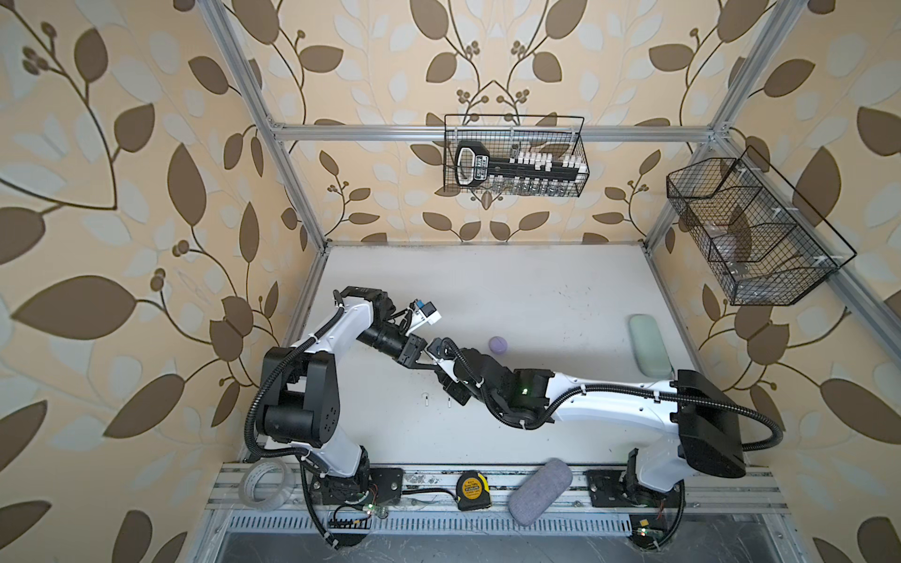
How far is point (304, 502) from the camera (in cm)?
72.7
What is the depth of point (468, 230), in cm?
122.4
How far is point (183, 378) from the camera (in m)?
0.676
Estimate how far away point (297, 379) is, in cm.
50.4
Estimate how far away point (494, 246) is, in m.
1.246
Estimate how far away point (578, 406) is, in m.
0.505
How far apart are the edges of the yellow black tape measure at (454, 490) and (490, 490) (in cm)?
7.5
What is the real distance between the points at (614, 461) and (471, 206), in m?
0.810
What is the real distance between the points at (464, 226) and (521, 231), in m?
0.201
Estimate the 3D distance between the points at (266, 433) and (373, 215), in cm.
81.8
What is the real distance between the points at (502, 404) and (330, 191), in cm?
87.4
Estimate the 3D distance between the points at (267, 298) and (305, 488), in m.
0.499
